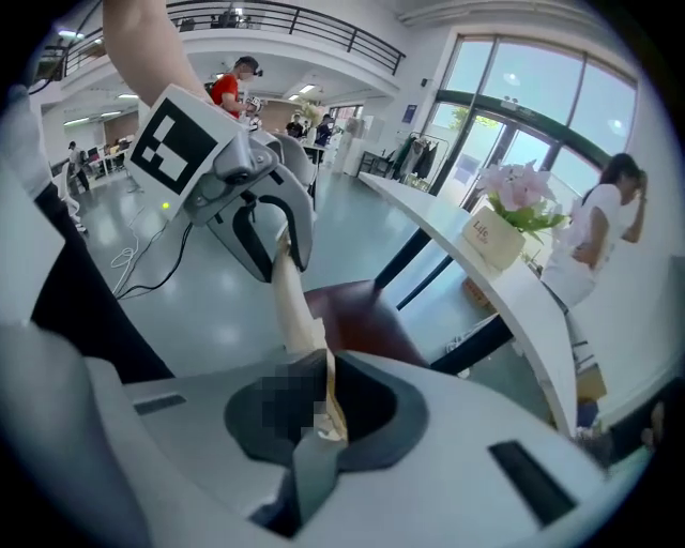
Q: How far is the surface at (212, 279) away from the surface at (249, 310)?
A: 0.35 m
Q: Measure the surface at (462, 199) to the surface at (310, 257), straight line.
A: 3.03 m
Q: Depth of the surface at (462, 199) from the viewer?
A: 2.34 m
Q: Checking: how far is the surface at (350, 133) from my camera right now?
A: 3.65 m
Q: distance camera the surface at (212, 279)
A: 0.89 m
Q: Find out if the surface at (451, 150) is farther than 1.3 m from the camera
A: Yes
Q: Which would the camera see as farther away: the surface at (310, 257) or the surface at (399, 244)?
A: The surface at (399, 244)
